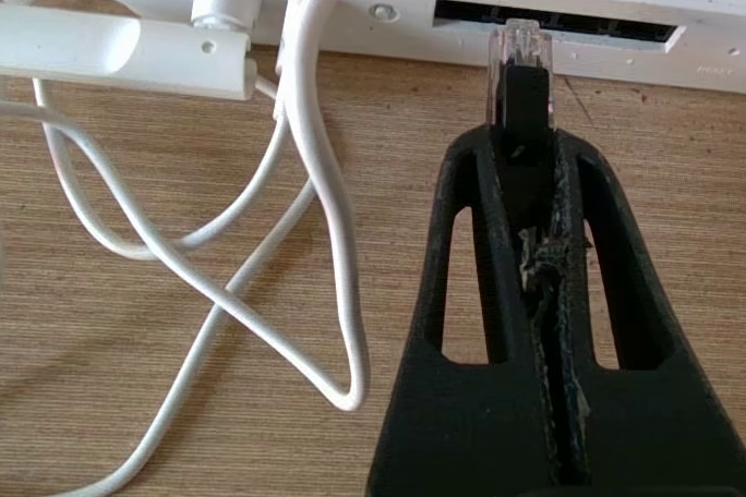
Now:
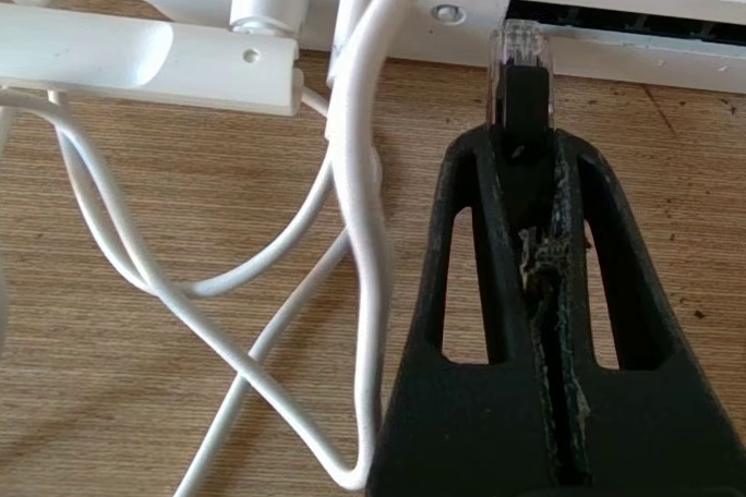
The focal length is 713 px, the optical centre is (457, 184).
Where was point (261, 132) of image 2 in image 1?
[221, 117]
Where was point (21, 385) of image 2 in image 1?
[5, 336]
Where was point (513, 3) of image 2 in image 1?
[439, 3]
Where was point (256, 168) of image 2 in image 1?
[217, 148]
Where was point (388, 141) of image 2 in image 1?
[336, 125]
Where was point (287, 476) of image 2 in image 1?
[240, 413]
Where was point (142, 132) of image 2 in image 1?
[114, 117]
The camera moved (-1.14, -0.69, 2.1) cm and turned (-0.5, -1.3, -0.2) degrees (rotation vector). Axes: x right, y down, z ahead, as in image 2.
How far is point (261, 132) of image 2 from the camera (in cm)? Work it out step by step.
Same point in image 1: (221, 117)
Lens distortion: small
With the camera's turn undone = (221, 117) rotated by (0.5, 1.3, 0.2) degrees = (239, 110)
Parallax in x = 239 - 261 = -22 px
Pixels from centre = 239 - 457 = -218 px
Depth = (focal length * move right - pixels from centre * move ahead) / parallax = (713 * (-1.14) - (-218) * 2.1) / (-22) = (-812.82 - (-457.8)) / (-22) = -355.02 / (-22) = 16.1 cm
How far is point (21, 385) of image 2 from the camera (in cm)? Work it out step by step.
Same point in image 1: (5, 336)
Lens distortion: small
With the camera's turn undone = (5, 336) rotated by (0.5, 1.3, 0.2) degrees = (28, 326)
Parallax in y = 326 - 385 = -59 px
Pixels from centre = 326 - 184 = 142 px
Depth = (focal length * move down - pixels from centre * move ahead) / parallax = (713 * (-0.69) - 142 * 2.1) / (-59) = (-491.97 - 298.2) / (-59) = -790.17 / (-59) = 13.4 cm
